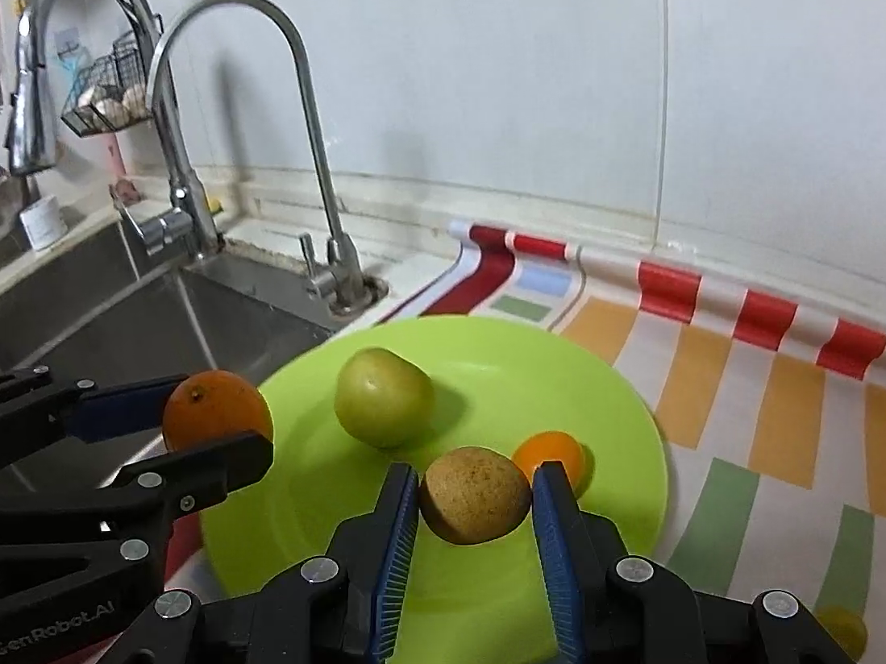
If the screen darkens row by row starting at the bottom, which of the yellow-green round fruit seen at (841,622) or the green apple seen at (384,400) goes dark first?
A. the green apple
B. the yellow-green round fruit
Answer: B. the yellow-green round fruit
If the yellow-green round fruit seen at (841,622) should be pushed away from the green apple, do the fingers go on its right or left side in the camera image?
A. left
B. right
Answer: A. left
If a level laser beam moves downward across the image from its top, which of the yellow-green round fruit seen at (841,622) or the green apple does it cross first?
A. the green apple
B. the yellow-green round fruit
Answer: A. the green apple
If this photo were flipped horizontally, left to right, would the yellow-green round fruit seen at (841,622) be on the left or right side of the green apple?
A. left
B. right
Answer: A. left
